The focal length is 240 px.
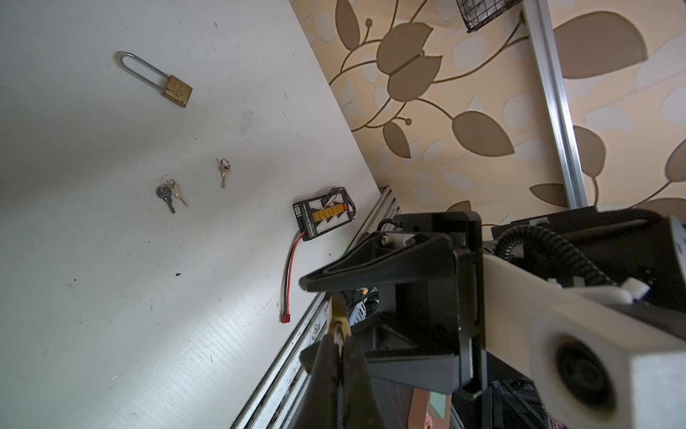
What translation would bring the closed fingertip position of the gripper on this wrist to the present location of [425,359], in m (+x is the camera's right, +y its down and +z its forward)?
(0.043, 0.019, 0.029)

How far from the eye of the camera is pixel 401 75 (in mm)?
584

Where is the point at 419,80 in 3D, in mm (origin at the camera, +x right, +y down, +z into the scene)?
(185, -299, 571)

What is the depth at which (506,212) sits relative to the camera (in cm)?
62.9

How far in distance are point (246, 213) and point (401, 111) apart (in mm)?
471

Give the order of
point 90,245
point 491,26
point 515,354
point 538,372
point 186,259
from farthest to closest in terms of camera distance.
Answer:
point 491,26 > point 186,259 > point 90,245 > point 515,354 > point 538,372

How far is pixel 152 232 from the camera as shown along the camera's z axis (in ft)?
0.879

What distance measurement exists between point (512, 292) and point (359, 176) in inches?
20.29

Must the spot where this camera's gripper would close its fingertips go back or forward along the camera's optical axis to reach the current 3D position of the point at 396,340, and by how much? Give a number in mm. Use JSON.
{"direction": "forward", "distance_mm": 54}

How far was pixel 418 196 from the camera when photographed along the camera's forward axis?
2.360 feet

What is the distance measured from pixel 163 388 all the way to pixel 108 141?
0.820 feet

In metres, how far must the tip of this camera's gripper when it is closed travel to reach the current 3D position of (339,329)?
0.011

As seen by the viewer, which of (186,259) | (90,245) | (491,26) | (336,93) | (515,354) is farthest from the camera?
(336,93)

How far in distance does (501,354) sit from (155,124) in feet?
1.294

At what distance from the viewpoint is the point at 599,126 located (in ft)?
1.536

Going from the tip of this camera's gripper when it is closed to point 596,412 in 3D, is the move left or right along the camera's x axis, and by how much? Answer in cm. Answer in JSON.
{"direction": "right", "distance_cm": 7.9}

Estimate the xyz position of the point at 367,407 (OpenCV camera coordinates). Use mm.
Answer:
(6, 46, 61)

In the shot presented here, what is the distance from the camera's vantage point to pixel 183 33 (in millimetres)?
342

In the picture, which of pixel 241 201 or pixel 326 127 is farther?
pixel 326 127

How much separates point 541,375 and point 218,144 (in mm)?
393

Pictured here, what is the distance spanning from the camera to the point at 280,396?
0.337 meters

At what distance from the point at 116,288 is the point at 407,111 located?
0.632m

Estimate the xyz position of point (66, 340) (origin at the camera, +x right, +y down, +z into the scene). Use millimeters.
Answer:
(-240, 102, 207)

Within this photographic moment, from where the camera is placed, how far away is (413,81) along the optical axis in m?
0.578

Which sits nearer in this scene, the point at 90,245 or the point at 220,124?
the point at 90,245

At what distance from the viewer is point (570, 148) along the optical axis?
48.2 cm

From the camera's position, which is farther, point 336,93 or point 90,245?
point 336,93
